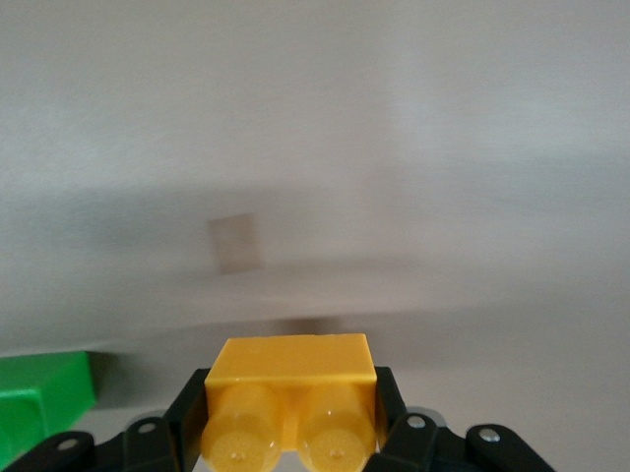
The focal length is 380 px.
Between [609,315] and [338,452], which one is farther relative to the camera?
[609,315]

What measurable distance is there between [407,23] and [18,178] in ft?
0.664

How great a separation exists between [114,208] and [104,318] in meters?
0.058

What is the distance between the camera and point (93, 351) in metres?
0.202

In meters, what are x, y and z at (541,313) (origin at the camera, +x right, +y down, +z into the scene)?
(0.122, 0.040, 0.206)

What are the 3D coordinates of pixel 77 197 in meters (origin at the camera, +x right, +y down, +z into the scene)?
(-0.119, -0.021, 0.188)

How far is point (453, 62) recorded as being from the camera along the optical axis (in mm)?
183

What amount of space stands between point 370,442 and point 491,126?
0.155 meters

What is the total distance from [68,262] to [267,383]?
12.9 centimetres

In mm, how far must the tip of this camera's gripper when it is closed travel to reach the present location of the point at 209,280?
70

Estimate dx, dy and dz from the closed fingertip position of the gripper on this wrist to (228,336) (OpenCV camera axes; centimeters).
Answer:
(-3.7, -1.1, 3.8)

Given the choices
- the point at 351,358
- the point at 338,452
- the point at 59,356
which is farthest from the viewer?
the point at 59,356

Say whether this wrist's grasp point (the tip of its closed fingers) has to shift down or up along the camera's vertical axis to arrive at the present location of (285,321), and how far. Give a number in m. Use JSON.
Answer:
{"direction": "up", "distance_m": 0.019}

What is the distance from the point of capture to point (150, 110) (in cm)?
18.2

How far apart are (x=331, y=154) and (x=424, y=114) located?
0.164ft

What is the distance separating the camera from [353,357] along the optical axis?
151mm

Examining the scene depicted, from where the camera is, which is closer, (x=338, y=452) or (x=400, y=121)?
(x=338, y=452)

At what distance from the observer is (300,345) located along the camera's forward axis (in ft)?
0.530

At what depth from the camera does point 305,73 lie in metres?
0.181

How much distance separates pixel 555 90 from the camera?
187 millimetres

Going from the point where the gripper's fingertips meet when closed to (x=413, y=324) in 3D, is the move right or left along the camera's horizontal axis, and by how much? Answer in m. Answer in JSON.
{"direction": "right", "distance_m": 0.062}

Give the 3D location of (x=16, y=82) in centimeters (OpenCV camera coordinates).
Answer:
(-14.1, -7.4, 17.7)

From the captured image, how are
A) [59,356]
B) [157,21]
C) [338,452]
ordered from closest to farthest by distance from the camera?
[338,452]
[157,21]
[59,356]

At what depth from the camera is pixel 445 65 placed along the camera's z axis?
18.3 centimetres

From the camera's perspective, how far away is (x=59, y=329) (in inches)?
7.83

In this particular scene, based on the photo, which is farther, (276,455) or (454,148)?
(454,148)

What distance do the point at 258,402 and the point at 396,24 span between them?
17.5 centimetres
